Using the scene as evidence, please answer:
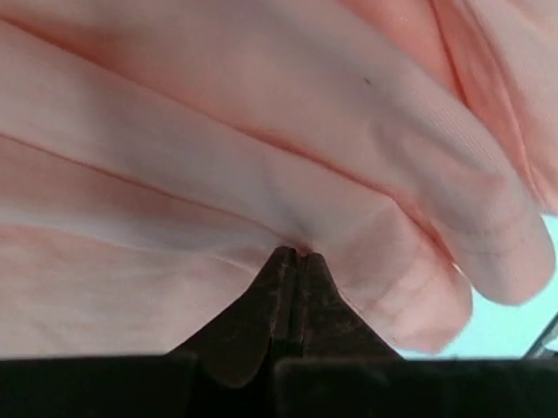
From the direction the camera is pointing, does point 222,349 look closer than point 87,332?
Yes

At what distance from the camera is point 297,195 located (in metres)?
0.129

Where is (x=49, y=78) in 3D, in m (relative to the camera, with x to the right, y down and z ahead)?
(-0.043, -0.025, 0.105)

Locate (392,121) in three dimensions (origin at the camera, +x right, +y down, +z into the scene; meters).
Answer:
(0.025, -0.019, 0.120)

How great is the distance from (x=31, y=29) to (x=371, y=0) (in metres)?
0.065

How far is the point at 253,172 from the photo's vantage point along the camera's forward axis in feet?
0.408

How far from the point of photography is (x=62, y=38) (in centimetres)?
10.4

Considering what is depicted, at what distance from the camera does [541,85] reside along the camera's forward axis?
0.118m

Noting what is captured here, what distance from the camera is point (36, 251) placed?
0.135 m

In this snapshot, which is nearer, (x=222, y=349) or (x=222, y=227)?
(x=222, y=349)

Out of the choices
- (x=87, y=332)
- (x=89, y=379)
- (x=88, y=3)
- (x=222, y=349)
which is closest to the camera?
(x=89, y=379)

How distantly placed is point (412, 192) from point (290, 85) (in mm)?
42

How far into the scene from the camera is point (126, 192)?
123 mm

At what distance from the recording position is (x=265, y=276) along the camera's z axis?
0.117 meters

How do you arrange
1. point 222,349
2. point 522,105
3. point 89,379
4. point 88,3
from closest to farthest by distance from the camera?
1. point 89,379
2. point 222,349
3. point 88,3
4. point 522,105

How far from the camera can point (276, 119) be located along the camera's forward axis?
4.71 inches

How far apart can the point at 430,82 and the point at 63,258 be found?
96 mm

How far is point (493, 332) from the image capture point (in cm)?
21.9

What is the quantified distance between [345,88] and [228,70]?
25 mm

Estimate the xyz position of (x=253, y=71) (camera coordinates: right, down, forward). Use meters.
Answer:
(-0.005, -0.028, 0.113)

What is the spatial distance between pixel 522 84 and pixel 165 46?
0.077 meters

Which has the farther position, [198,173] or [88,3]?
[198,173]

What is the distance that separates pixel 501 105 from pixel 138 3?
8.1 cm
